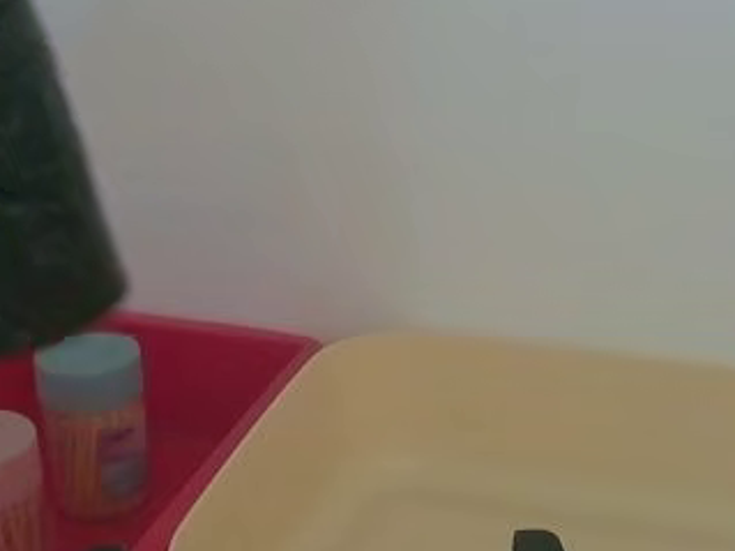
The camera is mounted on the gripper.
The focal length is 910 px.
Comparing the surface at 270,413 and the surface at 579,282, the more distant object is the surface at 579,282.
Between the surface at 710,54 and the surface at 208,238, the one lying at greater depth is the surface at 208,238.
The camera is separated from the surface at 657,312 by 17.7in.
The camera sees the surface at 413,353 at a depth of 18.2in.
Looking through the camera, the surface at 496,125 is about 17.3in away.
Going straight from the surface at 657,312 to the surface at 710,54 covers 4.7in.
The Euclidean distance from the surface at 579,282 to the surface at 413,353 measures 3.4in.
